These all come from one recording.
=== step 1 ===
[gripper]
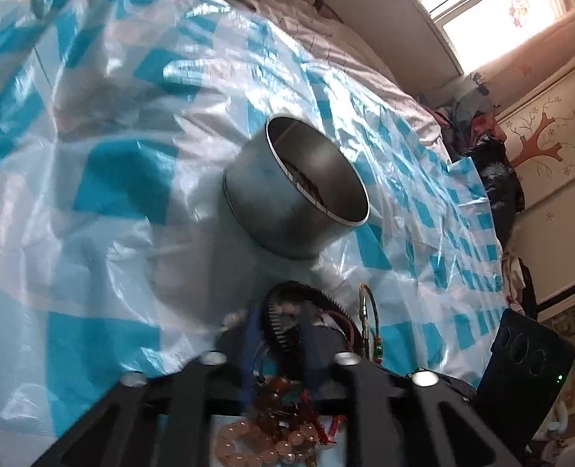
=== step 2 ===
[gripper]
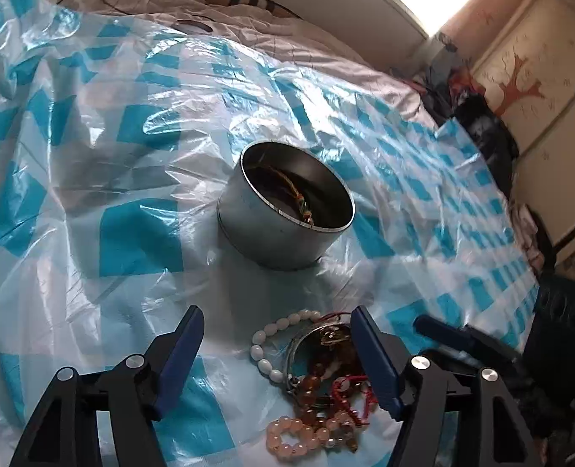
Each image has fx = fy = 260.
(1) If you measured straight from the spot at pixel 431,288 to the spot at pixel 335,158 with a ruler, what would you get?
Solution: The distance from the spot at pixel 431,288 to the spot at pixel 335,158 is 20.3 cm.
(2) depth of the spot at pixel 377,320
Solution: The distance between the lens and the spot at pixel 377,320 is 21.0 cm.
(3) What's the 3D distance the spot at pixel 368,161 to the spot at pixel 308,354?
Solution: A string stretched from the spot at pixel 368,161 to the spot at pixel 308,354 would measure 30.2 cm.
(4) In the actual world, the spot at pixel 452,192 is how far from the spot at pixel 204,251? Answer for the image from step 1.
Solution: The Euclidean distance from the spot at pixel 452,192 to the spot at pixel 204,251 measures 90.4 cm.
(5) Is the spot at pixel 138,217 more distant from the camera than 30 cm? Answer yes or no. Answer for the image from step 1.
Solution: No
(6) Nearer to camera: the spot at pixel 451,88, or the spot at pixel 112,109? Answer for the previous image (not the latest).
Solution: The nearer to the camera, of the spot at pixel 451,88 and the spot at pixel 112,109, is the spot at pixel 112,109.
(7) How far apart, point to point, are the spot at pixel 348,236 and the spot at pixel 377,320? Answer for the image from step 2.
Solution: Measured point to point, the spot at pixel 348,236 and the spot at pixel 377,320 are 8.5 cm apart.
